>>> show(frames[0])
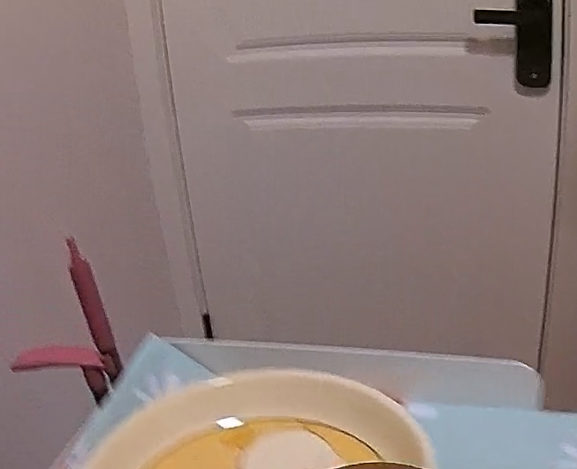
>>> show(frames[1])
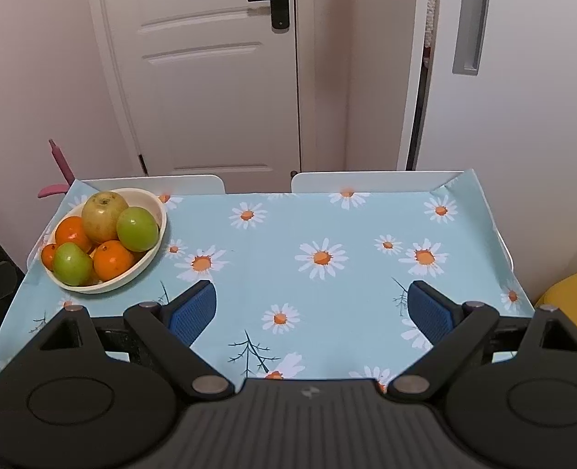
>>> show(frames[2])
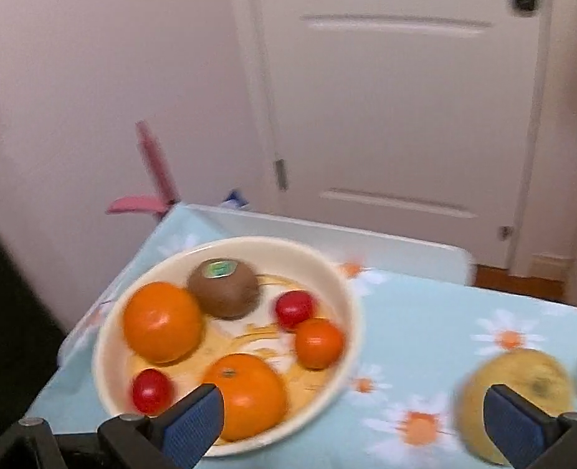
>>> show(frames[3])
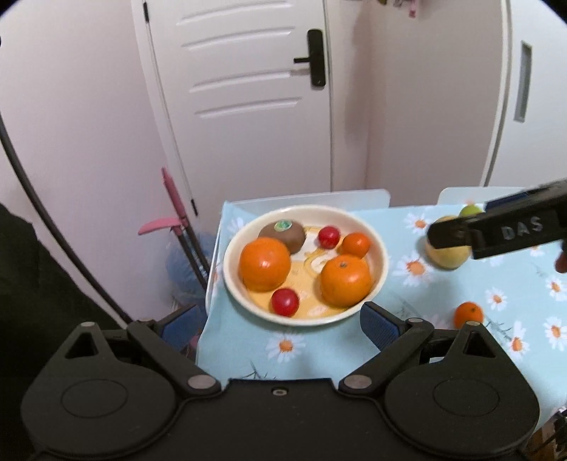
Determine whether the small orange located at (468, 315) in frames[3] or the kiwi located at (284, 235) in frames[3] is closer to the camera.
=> The small orange.
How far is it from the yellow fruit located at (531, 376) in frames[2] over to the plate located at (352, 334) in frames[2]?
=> 12 cm.
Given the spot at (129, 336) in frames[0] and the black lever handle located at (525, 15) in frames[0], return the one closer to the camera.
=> The black lever handle located at (525, 15) in frames[0].
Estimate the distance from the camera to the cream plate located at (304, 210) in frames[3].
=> 39 cm.
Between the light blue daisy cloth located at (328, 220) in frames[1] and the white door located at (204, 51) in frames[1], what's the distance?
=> 102 cm.
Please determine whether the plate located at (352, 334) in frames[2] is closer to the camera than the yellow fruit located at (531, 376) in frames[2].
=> No.
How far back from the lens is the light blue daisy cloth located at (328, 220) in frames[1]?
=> 47 cm.
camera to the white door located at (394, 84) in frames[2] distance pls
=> 117 cm.
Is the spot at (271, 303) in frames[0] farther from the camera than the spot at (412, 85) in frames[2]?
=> Yes.
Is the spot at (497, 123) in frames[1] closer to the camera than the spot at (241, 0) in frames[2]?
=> Yes.
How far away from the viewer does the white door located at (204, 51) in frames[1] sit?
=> 114 cm.
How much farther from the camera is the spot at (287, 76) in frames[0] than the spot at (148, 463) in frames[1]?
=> 122 cm.
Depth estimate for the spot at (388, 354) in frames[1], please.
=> 33 cm.
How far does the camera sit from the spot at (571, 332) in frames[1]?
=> 6 cm.
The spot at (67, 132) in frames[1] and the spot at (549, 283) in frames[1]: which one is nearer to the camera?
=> The spot at (549, 283) in frames[1].
